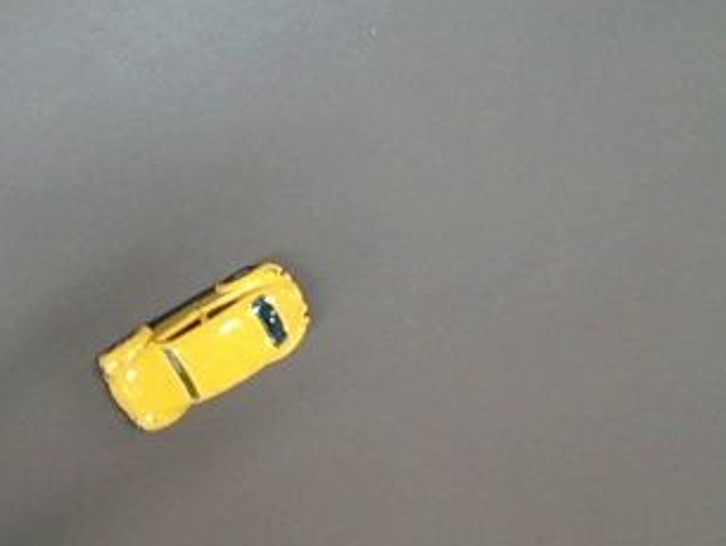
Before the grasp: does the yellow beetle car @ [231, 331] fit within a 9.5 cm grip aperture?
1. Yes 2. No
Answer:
1
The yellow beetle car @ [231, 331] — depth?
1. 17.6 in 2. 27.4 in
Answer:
1
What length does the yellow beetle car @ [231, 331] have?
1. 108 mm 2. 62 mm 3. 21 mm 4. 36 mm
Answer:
1
